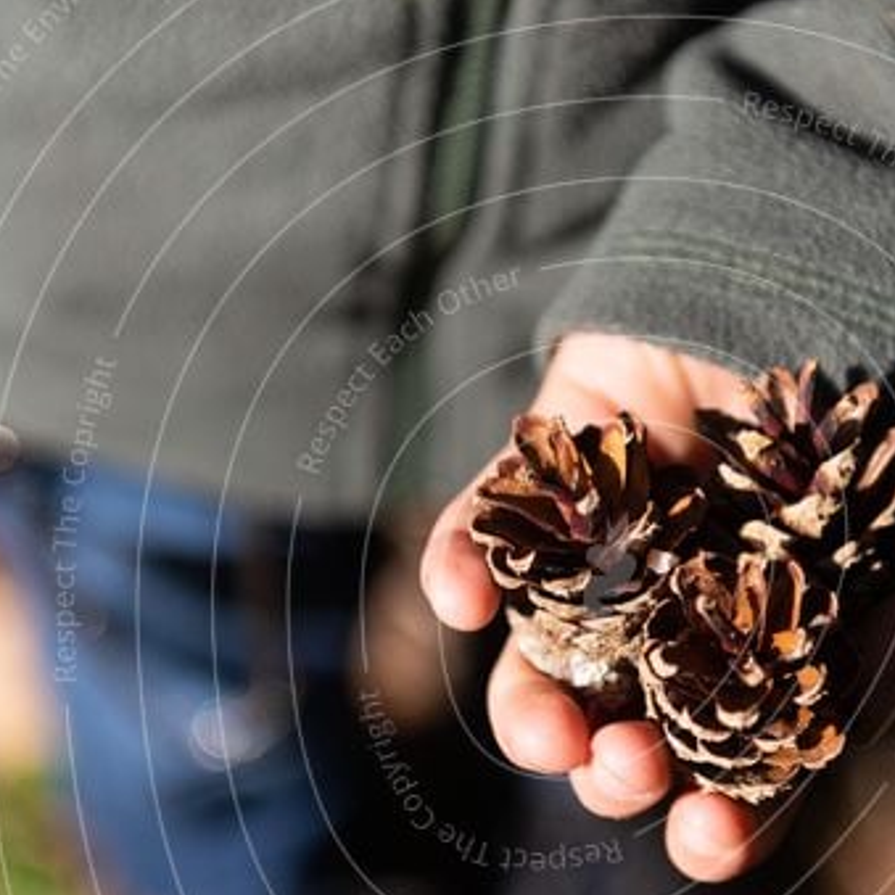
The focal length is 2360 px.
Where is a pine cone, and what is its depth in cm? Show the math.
Location: (582, 542)
Edges: (582, 429), (587, 690)
Apparent size = sqrt((587 - 582)**2 + (690 - 429)**2) = 261 px
Real size ~ 4.2 cm
Distance = focal length * real size / apparent size = 2360 * 4.2 / 261 = 38.0 cm
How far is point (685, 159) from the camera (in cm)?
41.8
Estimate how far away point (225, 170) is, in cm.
42.9
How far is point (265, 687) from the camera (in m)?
0.511
